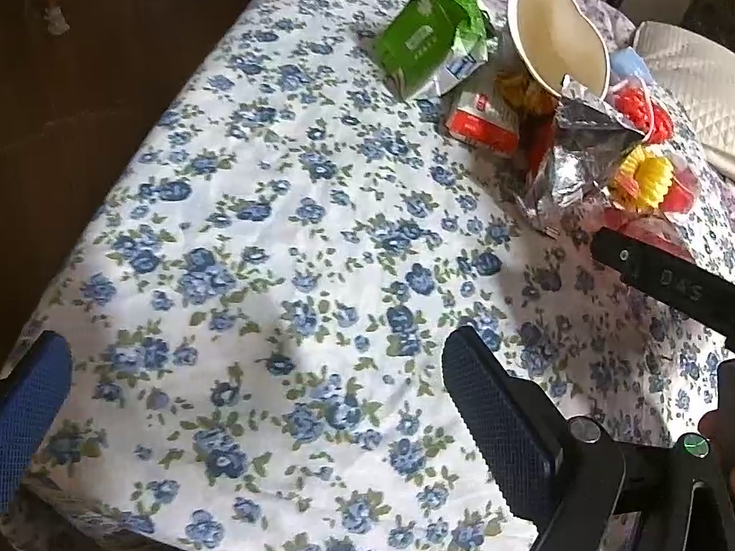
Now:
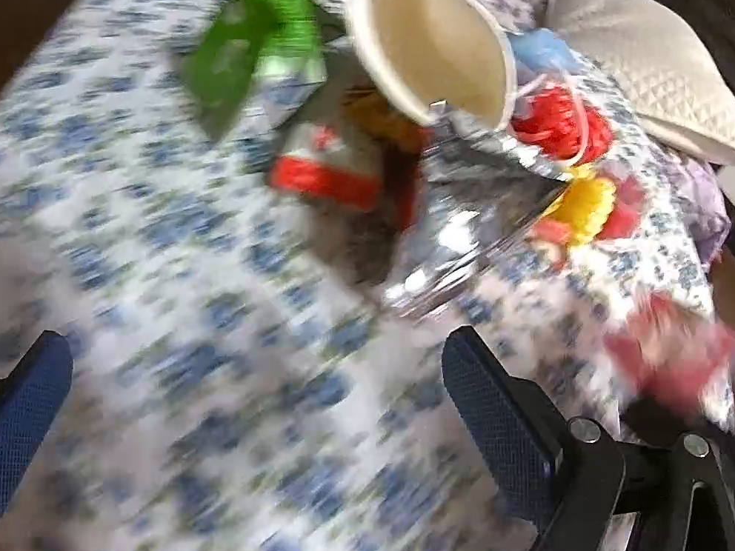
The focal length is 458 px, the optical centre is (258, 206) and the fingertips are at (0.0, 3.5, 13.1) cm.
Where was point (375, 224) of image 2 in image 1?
[512, 168]
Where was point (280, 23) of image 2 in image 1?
[461, 17]
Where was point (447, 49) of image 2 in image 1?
[565, 51]
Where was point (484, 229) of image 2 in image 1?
[588, 167]
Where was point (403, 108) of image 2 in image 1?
[538, 80]
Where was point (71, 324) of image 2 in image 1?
[307, 199]
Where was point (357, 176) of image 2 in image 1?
[503, 131]
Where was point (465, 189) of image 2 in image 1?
[577, 139]
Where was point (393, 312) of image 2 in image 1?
[528, 220]
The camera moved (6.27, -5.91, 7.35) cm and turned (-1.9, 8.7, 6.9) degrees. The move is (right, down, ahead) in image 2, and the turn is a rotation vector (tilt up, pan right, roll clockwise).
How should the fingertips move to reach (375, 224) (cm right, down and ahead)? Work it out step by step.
In image 1: (512, 168)
Lens distortion: too large to triangulate
Estimated depth: about 20.9 cm
Right of the camera: about 5.5 cm
Down from the camera: about 0.9 cm
Offset = (right, down, depth) - fingertips = (5.5, 0.9, 20.9) - (0.0, 3.5, 13.1) = (5.5, -2.6, 7.8) cm
Would closing now pinch that exact spot? no
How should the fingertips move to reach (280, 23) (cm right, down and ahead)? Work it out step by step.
In image 1: (461, 17)
Lens distortion: too large to triangulate
Estimated depth: about 17.8 cm
Right of the camera: about 0.9 cm
Down from the camera: about -7.5 cm
Offset = (right, down, depth) - fingertips = (0.9, -7.5, 17.8) - (0.0, 3.5, 13.1) = (0.9, -11.0, 4.7) cm
Would closing now pinch that exact spot? no
